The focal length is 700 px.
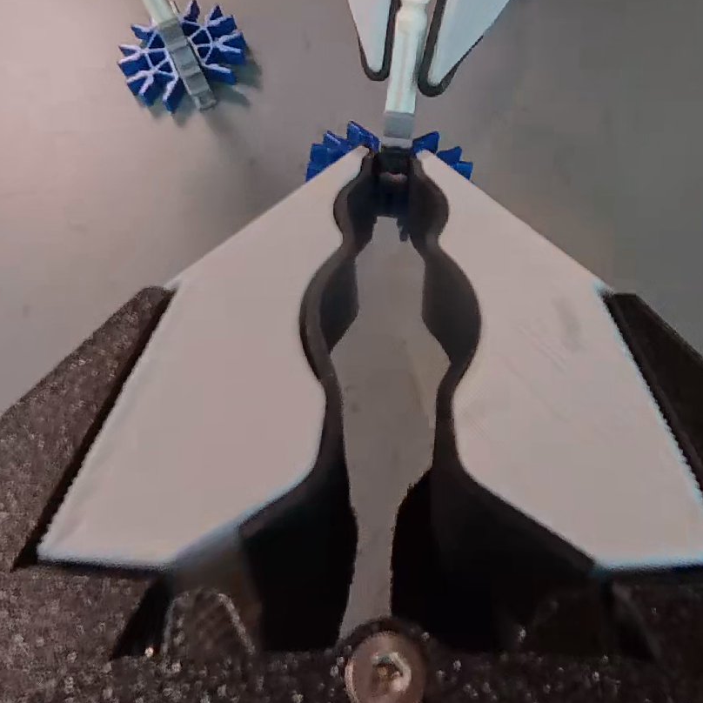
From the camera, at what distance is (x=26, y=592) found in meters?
0.068

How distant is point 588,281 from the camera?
9.6 cm

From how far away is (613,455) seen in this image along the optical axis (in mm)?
75

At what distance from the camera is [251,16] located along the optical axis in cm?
21.4

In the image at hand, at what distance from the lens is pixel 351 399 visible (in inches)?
7.06

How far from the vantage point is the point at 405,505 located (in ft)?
0.563

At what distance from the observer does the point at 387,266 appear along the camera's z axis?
0.189 meters

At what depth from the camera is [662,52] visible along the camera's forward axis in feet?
0.673

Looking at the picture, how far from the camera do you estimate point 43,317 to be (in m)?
0.187
